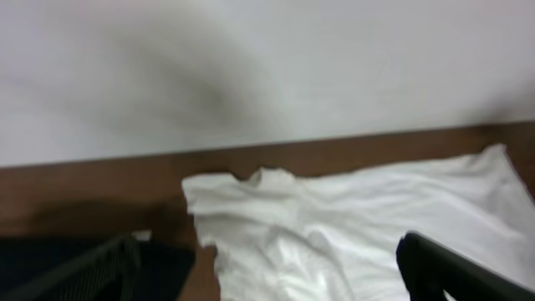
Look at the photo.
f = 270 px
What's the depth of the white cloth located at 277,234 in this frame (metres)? It's roughly 0.428m from the lens.
